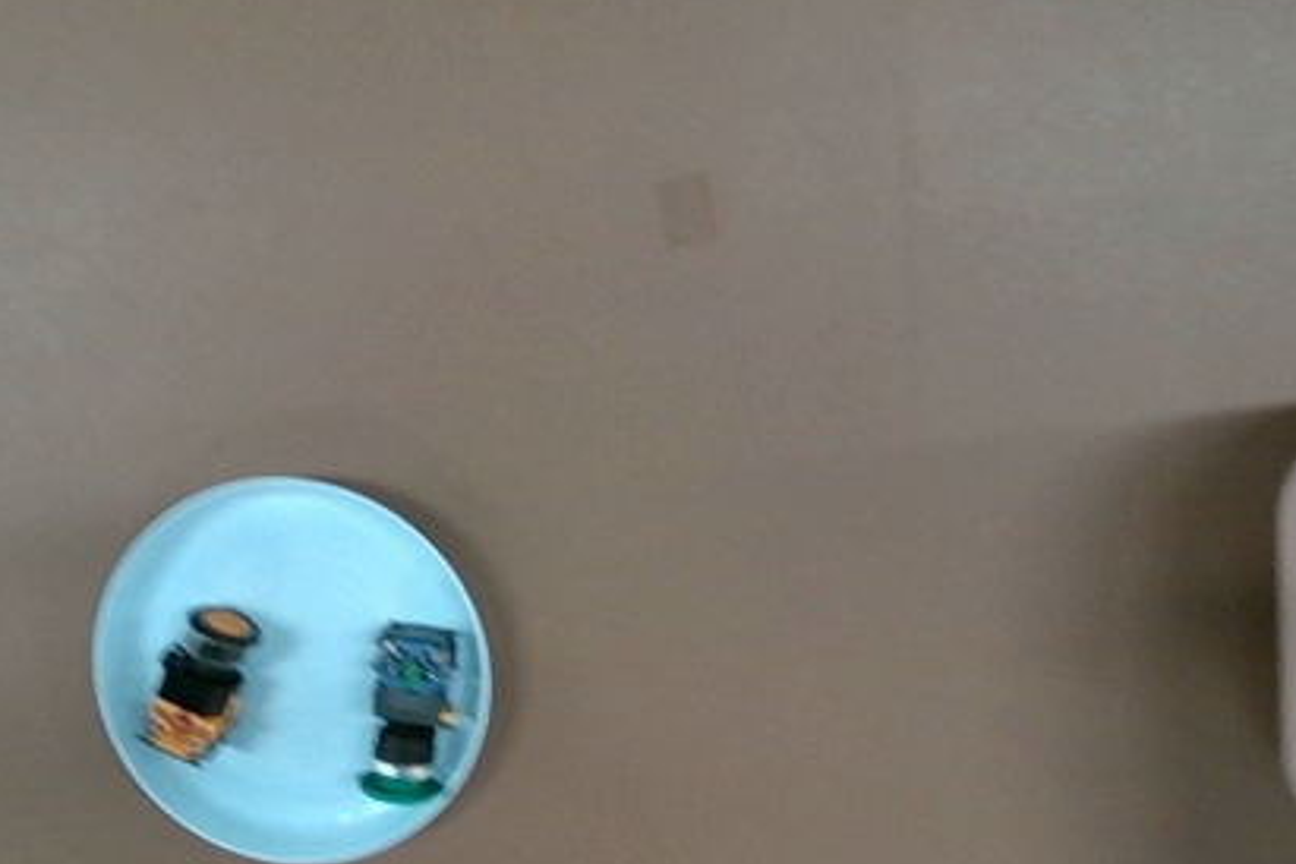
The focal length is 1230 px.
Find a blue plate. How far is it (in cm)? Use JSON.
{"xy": [326, 566], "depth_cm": 56.9}
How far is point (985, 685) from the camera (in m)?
0.558
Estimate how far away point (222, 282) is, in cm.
55.1
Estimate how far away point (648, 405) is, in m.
0.547
